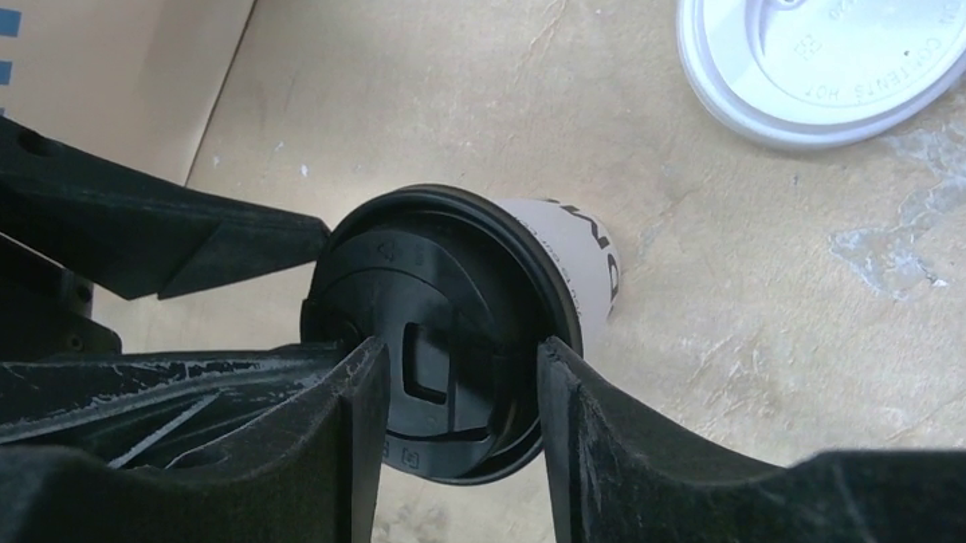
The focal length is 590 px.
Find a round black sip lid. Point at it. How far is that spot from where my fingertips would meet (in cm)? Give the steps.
Where the fingertips would meet: at (463, 348), depth ≈ 15.0 cm
Round black sip lid: at (436, 279), depth ≈ 14.7 cm
Ahead = object depth - fingertip depth = 14.7 - 15.0 = -0.3 cm
Right of the fingertips ≈ -0.7 cm
Down from the fingertips ≈ -1.7 cm
Straight-line distance = √(ahead² + right² + down²) = √((-0.3)² + (-0.7)² + (-1.7)²) = 1.9 cm
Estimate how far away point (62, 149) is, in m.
0.154
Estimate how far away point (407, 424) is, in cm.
16.2
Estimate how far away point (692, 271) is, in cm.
23.6
